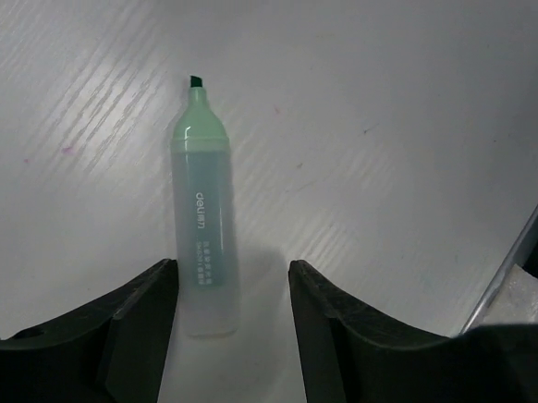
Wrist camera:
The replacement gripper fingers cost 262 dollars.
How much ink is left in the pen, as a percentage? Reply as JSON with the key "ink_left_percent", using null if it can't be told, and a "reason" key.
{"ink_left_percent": null, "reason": "The photo doesn't show how much ink is left in the pen."}
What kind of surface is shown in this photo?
It is a smooth, pale grey or whitish surface with a few small marks on it.
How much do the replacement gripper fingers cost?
262 dollars
How far should you strafe to line up with the mint green stick located at [203, 213] (inches)?
The left/right gap between the gripper fingers and the mint green stick located at [203, 213] measures 0.4 in to the left.
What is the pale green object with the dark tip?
It is a highlighter or marker pen with its cap off.
